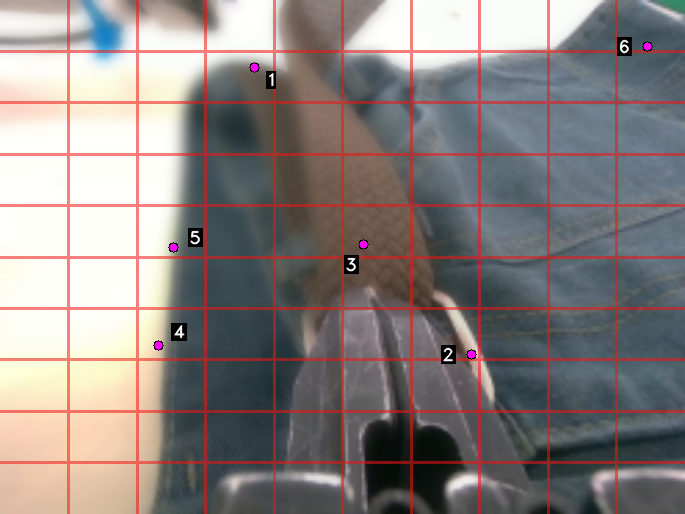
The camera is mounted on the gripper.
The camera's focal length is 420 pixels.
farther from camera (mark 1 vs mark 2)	Mark 1
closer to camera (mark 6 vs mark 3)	Mark 3
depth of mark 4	0.122 m
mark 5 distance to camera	0.141 m
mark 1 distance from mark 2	0.142 m
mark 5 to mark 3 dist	0.070 m
